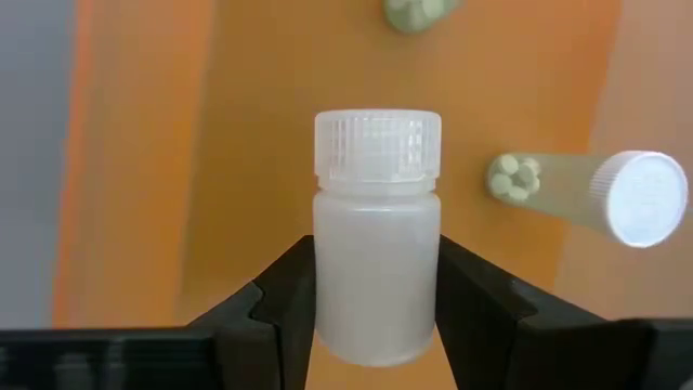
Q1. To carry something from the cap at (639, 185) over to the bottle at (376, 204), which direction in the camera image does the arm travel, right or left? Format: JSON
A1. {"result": "left"}

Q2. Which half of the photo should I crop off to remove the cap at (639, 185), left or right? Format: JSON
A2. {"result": "right"}

